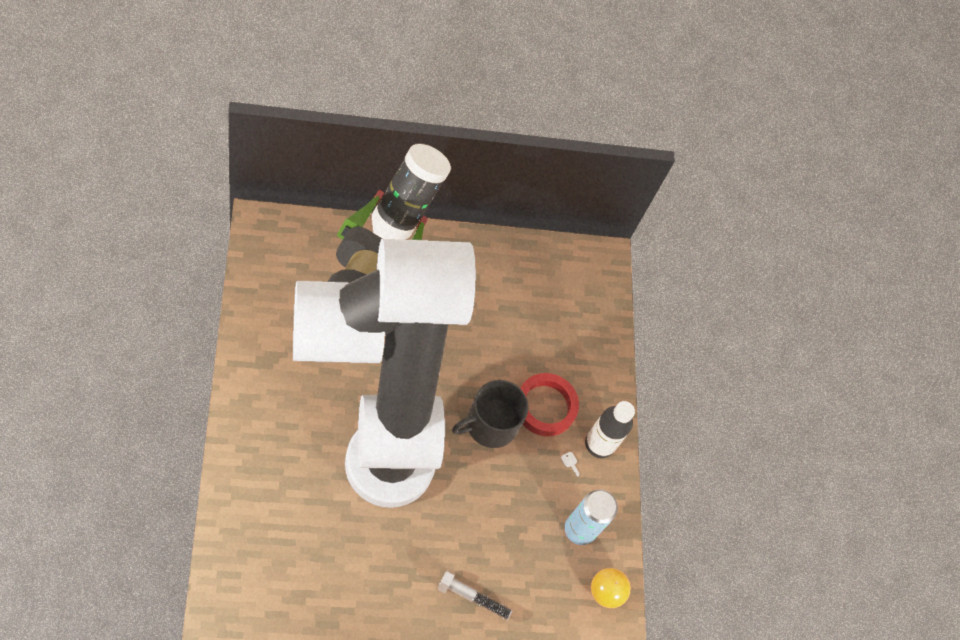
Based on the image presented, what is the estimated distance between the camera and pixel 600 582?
194.8cm

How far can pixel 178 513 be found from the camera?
2.80m

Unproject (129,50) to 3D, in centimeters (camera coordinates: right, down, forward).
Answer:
(-91.1, -70.1, 328.6)

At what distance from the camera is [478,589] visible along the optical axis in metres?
1.96

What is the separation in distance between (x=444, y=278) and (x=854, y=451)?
1861 mm

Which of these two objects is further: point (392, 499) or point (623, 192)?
point (623, 192)

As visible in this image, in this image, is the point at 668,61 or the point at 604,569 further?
the point at 668,61

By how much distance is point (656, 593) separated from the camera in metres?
2.91

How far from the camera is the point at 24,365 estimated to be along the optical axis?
9.452ft

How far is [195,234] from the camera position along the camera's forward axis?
3094 mm

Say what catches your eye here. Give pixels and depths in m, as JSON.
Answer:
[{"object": "can", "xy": [591, 517], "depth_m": 1.901}, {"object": "bolt", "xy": [472, 595], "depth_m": 1.929}]

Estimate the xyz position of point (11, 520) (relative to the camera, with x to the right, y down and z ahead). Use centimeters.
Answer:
(-101.2, 43.3, 273.0)

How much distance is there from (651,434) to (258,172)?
1.34 meters

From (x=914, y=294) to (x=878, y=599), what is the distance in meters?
0.85

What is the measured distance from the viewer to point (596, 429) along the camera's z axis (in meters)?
2.03

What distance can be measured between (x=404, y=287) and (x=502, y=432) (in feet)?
1.53

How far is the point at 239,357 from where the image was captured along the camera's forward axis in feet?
6.74

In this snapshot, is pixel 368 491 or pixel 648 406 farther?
pixel 648 406
